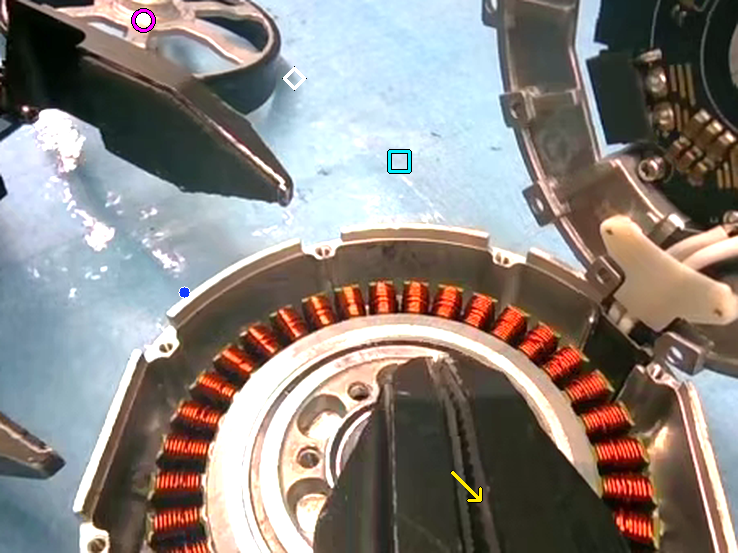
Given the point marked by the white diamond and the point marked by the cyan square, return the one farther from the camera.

the point marked by the white diamond

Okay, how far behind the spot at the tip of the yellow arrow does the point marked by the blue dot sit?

approximately 10.1 cm

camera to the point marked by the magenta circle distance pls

approximately 20.6 cm

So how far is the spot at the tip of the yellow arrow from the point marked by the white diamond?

approximately 19.2 cm

